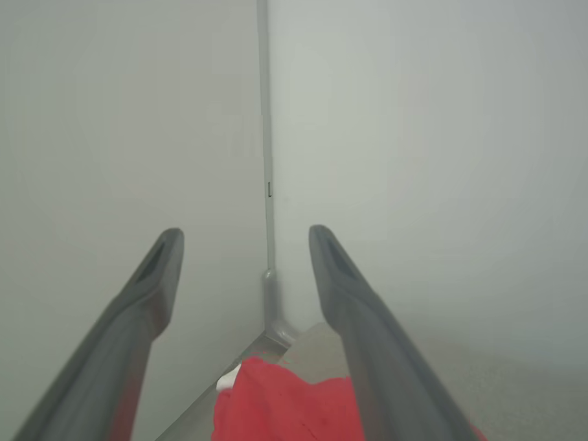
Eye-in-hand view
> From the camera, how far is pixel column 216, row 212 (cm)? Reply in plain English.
Measured from the camera, pixel column 216, row 212 is 60.0 cm away.
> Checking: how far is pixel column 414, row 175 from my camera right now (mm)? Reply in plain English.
Seen from the camera, pixel column 414, row 175 lies at a depth of 580 mm.
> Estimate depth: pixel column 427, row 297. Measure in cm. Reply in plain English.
Along the camera's viewing axis, pixel column 427, row 297 is 64.9 cm out.
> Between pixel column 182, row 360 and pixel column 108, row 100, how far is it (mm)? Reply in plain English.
The Euclidean distance from pixel column 108, row 100 to pixel column 182, row 360 measures 485 mm.
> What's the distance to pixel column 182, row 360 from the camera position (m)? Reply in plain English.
Seen from the camera, pixel column 182, row 360 lies at a depth of 0.603 m.
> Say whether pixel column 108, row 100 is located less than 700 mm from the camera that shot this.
Yes
